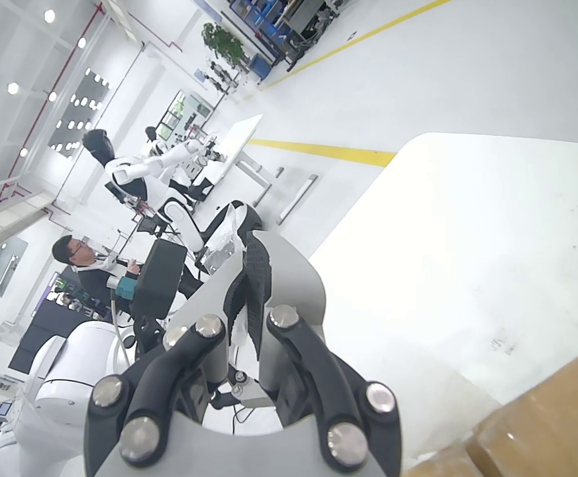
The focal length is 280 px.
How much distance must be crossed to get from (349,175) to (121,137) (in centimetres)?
589.8

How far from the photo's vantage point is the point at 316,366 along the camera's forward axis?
0.072m

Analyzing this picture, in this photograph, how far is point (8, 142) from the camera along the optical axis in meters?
4.513

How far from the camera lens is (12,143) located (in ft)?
15.121

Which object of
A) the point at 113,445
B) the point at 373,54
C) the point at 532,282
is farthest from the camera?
the point at 373,54

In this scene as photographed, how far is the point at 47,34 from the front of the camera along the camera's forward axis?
415.6cm

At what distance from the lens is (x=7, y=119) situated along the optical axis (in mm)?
4234

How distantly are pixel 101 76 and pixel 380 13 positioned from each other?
567.8 centimetres

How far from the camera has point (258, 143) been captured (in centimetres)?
400.9

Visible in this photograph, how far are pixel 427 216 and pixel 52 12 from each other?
669.6cm

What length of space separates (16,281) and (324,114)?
659.5 centimetres

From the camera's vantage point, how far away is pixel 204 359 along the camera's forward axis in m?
0.075

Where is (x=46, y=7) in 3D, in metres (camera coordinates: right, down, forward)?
(-3.947, -3.860, 3.871)

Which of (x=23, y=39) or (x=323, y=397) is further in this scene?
(x=23, y=39)

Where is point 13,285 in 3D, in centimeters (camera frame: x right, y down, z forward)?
(-566.3, 93.9, 474.5)

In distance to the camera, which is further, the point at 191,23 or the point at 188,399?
the point at 191,23

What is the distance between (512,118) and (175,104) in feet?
21.031

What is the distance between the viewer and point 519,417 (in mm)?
162

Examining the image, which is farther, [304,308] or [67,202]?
[67,202]

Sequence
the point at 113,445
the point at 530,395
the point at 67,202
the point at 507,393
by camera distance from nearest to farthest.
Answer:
the point at 113,445, the point at 530,395, the point at 507,393, the point at 67,202

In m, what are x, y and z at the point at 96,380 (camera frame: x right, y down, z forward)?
(-0.196, 0.145, 0.245)

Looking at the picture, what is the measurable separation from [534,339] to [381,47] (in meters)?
2.995

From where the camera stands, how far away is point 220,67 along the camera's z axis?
5.798 meters
